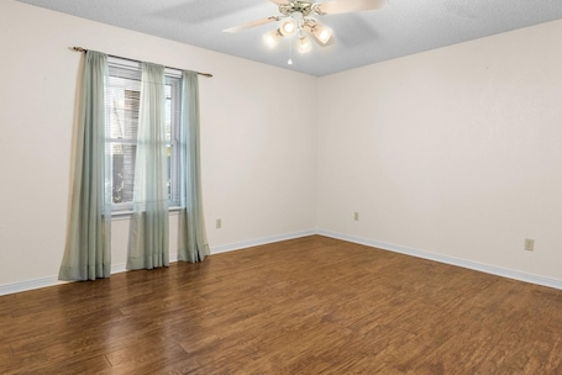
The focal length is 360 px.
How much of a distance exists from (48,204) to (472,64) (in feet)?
15.1

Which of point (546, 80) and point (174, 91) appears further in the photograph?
point (174, 91)

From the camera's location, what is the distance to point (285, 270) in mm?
3924

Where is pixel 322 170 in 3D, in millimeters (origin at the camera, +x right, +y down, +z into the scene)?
(686, -282, 5717)

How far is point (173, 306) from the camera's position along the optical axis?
2980 mm

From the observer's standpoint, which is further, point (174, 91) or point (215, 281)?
point (174, 91)

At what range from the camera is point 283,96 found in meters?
5.22

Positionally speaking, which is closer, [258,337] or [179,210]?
[258,337]

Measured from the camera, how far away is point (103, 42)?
359 cm

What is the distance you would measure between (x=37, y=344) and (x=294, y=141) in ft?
12.9

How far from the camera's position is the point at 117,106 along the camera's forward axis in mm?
3765

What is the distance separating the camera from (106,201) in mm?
3662

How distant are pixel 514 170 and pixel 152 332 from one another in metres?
3.66

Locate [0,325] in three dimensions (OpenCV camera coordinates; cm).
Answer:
(-197, 96, 264)

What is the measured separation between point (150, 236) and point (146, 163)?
791 millimetres

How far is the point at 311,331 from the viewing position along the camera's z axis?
256 cm

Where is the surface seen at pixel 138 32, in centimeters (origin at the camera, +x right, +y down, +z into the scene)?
(-154, -170, 380)

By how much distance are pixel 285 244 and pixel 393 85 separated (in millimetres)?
2638

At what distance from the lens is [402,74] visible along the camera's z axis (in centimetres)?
452

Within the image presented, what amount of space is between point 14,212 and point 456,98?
466 centimetres

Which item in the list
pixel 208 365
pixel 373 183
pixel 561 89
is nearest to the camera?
pixel 208 365

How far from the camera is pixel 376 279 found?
12.0 feet

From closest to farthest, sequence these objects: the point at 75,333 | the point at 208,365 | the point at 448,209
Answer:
the point at 208,365
the point at 75,333
the point at 448,209
